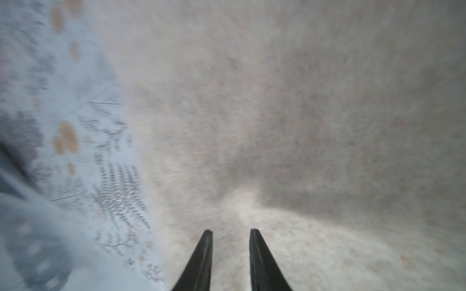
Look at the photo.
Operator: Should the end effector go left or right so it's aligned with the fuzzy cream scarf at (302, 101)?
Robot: Right, I think.
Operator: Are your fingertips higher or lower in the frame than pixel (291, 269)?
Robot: The fingertips are higher in the frame.
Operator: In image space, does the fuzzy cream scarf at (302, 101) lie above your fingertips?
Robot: Yes.
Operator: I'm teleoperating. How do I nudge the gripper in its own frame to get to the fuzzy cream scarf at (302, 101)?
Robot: The gripper should go 0.037 metres right, 0.069 metres up and 0.025 metres forward.
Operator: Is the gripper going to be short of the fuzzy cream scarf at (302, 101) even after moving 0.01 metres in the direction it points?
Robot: Yes
